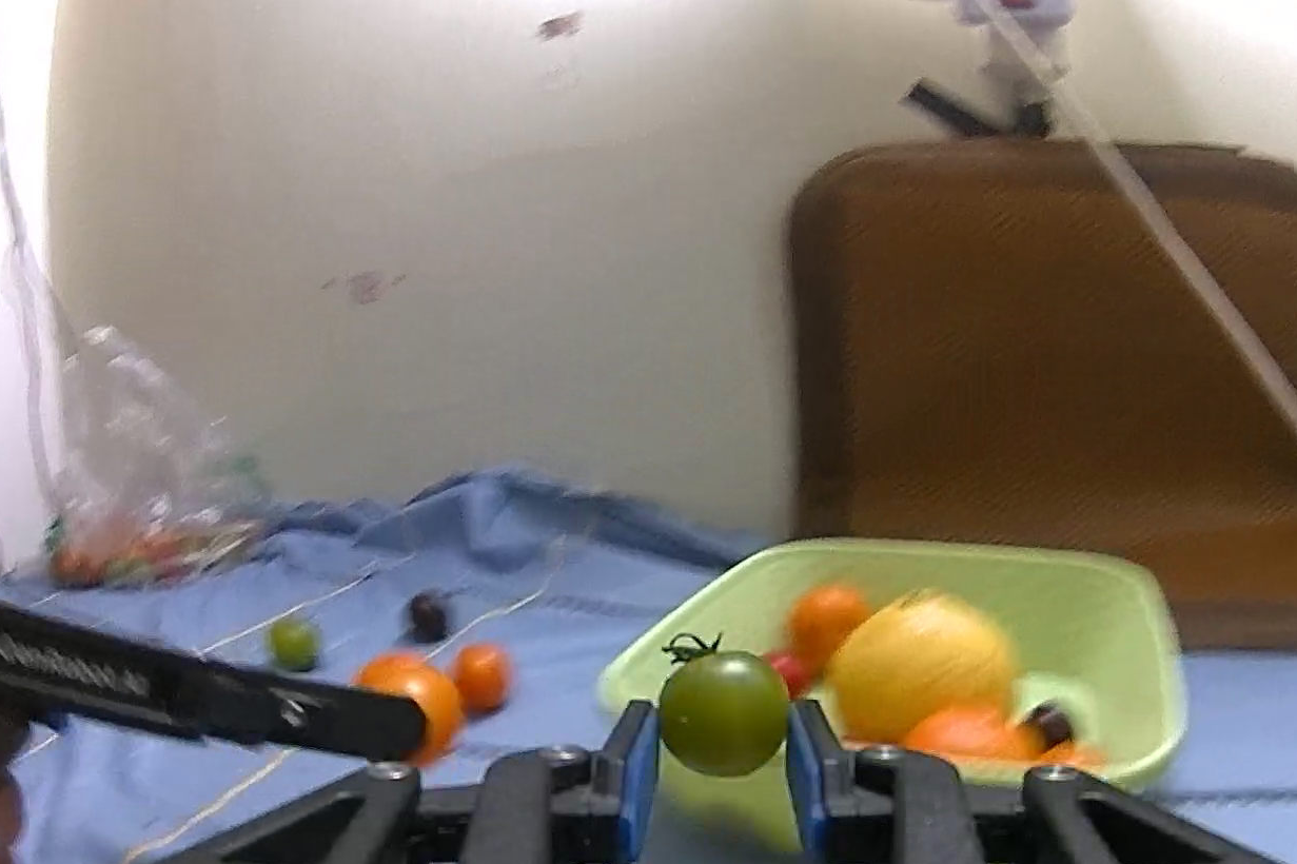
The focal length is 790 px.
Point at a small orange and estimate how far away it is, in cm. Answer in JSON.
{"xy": [483, 672], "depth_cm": 33.3}
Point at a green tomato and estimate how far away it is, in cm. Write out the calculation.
Pixel: (723, 701)
Edge pixels: (717, 775), (728, 652)
Apparent size = √((728 − 717)² + (775 − 652)²) = 123 px
Physical size ≈ 2.3 cm
Depth = focal length × physical size ÷ apparent size = 790 × 2.3 ÷ 123 = 14.8 cm
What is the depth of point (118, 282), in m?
0.663
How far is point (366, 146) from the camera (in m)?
0.544
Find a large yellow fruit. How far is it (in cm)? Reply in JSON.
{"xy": [927, 653], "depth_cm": 24.3}
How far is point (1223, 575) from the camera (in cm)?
38.6
